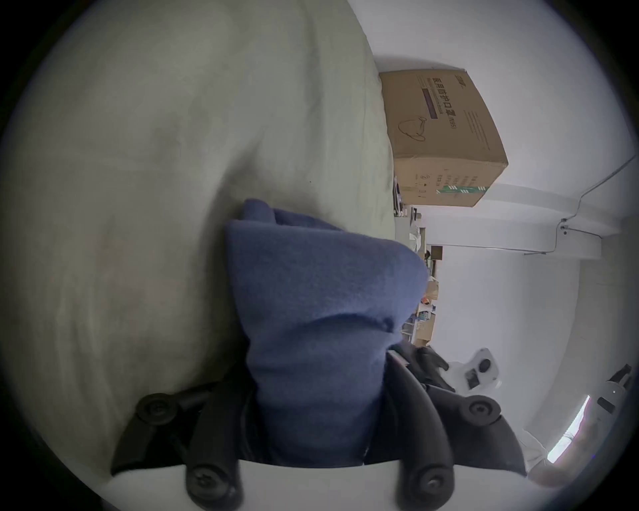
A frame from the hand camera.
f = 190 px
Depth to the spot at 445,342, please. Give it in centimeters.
244.9 cm

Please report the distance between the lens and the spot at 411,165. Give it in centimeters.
63.6 cm

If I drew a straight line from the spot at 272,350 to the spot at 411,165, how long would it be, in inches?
31.2 in

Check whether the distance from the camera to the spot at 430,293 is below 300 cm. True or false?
true

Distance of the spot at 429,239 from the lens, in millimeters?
2628 mm

